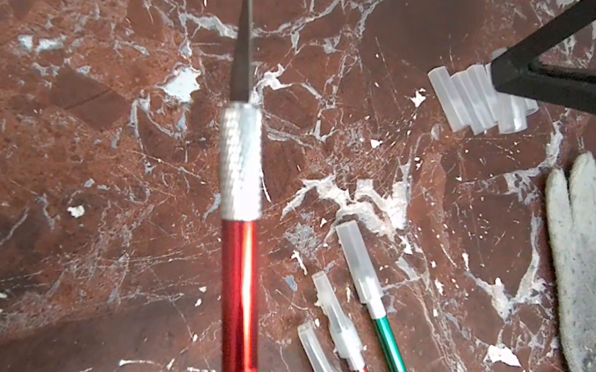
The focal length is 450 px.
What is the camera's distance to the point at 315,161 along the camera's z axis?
0.25 meters

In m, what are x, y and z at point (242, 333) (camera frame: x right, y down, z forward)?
(-0.011, 0.026, 0.084)

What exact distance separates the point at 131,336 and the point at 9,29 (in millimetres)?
134

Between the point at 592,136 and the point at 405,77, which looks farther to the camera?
the point at 592,136

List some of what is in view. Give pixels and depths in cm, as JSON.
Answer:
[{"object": "red carving knife", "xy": [239, 294], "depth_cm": 8.3}]

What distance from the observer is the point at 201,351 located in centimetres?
19.6

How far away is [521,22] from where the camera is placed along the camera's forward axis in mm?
385

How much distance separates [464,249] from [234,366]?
0.24 m

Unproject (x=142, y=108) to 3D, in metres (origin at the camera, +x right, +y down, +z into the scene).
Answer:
(-0.074, -0.034, 0.207)

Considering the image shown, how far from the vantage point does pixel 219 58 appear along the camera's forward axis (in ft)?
0.77

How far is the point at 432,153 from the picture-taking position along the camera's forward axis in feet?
0.99

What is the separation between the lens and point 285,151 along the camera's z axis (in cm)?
24.3

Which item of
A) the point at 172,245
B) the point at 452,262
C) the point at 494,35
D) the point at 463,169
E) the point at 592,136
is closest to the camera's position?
the point at 172,245

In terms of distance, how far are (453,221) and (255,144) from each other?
0.790ft

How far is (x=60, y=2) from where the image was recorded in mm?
197

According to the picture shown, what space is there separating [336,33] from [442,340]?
17.9cm

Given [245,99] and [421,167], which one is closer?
[245,99]

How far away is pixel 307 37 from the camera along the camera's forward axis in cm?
26.8
